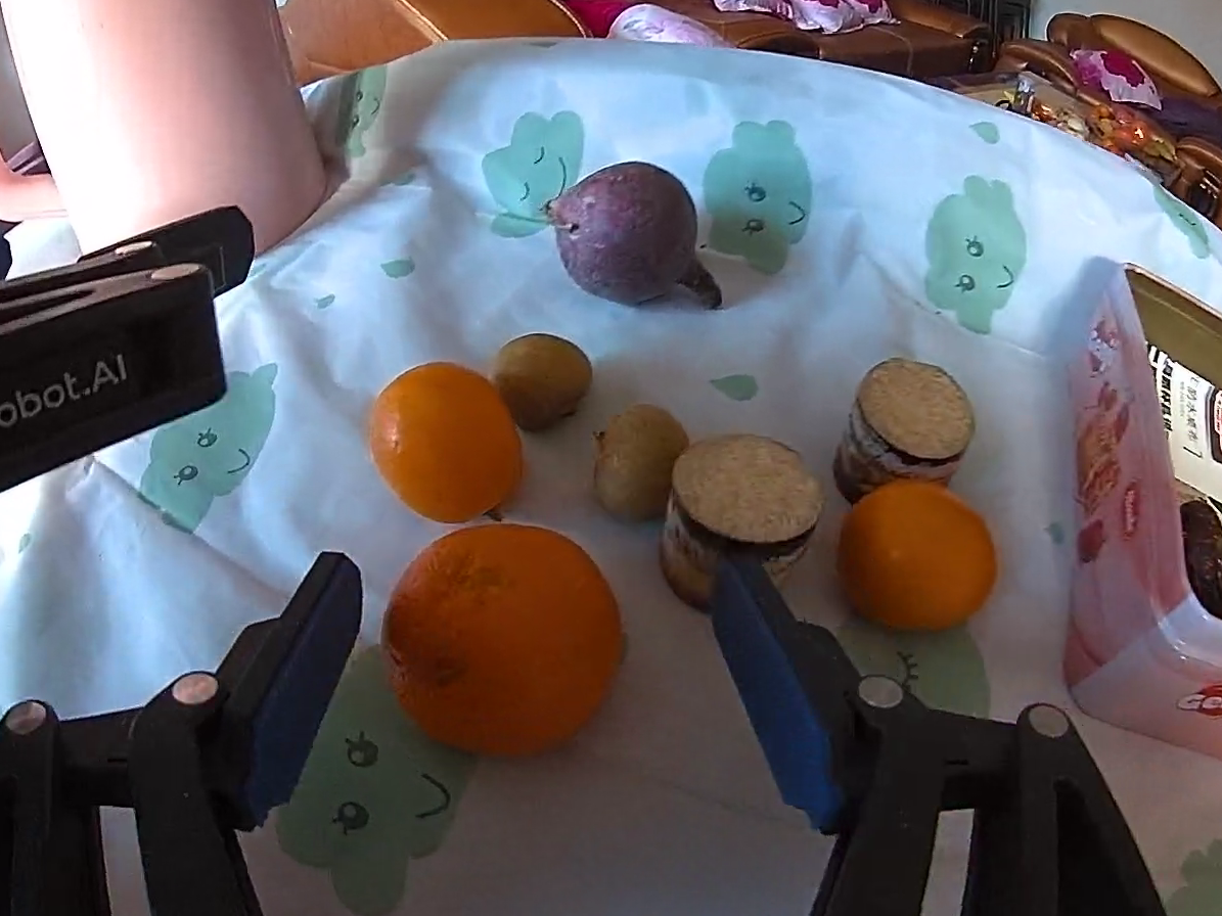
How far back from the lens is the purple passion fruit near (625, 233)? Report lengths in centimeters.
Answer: 18.5 centimeters
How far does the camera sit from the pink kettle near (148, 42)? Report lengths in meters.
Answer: 0.187 meters
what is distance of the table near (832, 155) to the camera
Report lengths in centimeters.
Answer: 21.0 centimeters
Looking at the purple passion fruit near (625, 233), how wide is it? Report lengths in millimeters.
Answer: 45 millimeters
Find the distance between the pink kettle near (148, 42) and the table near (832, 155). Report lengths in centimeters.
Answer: 27.6 centimeters
